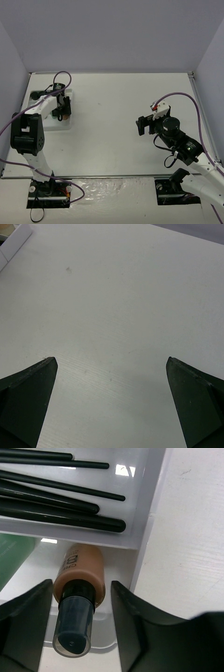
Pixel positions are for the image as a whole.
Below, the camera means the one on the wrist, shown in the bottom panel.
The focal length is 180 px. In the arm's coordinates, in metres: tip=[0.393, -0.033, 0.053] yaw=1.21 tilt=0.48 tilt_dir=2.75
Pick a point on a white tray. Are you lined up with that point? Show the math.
White tray: pixel (147, 518)
Going straight down, the gripper lands at: (82, 583)
Error right in the picture ≈ 0.044 m
Error up in the picture ≈ 0.054 m
Picture right, in the arm's axes = (cos(yaw), sin(yaw)) = (cos(1.21), sin(1.21)) = (0.353, 0.936)
Picture up, in the arm's axes = (-sin(yaw), cos(yaw)) = (-0.936, 0.353)
Move = error right × picture right + error up × picture up = 0.044 × (0.353, 0.936) + 0.054 × (-0.936, 0.353) = (-0.035, 0.060) m
Goal = tip + move = (0.393, -0.033) + (-0.035, 0.060) = (0.358, 0.027) m
Distance to move = √((-0.035)² + 0.060²) = 0.069 m
Lined up (within 0.02 m)? 0.069 ≥ 0.02, so no
